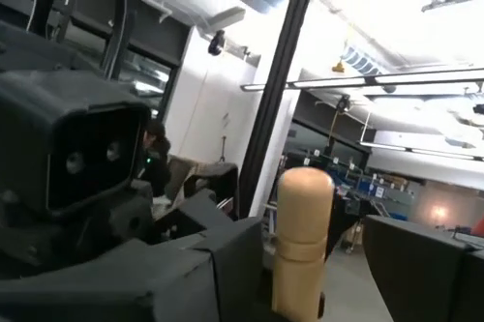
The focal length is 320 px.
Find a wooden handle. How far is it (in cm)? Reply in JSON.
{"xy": [305, 185], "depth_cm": 9.6}
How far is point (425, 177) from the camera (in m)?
5.305
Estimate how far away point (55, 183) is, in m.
0.114
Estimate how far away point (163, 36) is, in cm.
456.5
